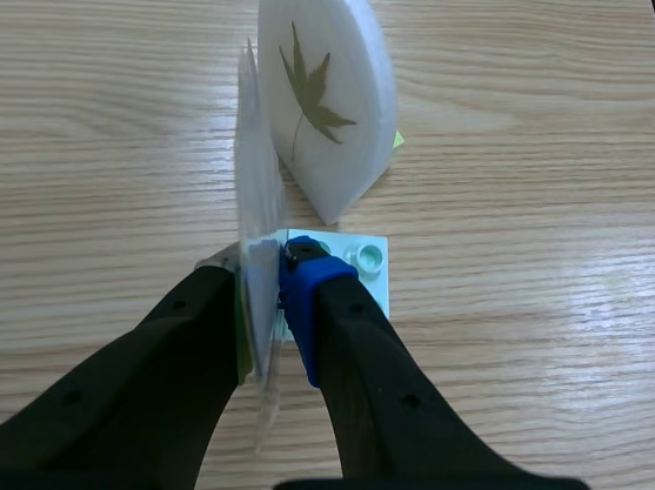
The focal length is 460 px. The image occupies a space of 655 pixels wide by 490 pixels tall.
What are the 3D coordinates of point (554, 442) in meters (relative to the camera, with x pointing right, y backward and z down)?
(0.091, -0.183, 0.079)

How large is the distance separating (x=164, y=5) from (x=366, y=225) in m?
0.125

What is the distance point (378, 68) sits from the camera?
0.103 meters

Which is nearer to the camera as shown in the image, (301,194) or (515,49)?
(301,194)

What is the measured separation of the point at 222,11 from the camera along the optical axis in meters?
0.194

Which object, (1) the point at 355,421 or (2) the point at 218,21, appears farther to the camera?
(2) the point at 218,21

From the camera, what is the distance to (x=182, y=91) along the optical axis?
0.185 meters

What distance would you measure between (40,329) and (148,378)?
4.52 inches

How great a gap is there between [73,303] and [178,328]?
10.3 cm

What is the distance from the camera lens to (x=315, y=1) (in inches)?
4.13

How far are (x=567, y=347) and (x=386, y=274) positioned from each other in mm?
85

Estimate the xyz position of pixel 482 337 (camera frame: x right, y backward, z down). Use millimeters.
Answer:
(63, -186, 38)

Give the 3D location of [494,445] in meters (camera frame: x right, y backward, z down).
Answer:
(0.065, -0.178, 0.078)

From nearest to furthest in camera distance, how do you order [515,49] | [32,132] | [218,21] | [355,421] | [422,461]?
1. [422,461]
2. [355,421]
3. [32,132]
4. [218,21]
5. [515,49]

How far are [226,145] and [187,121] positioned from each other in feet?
0.059

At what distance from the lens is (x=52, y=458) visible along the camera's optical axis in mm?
52

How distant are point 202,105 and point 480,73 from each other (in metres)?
0.126

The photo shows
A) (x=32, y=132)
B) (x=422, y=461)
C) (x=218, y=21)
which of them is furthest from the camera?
(x=218, y=21)

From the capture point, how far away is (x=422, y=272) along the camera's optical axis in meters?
0.187

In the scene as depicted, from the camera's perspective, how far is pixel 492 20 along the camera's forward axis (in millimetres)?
218

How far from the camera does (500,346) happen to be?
0.187 meters

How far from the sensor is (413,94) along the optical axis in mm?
203
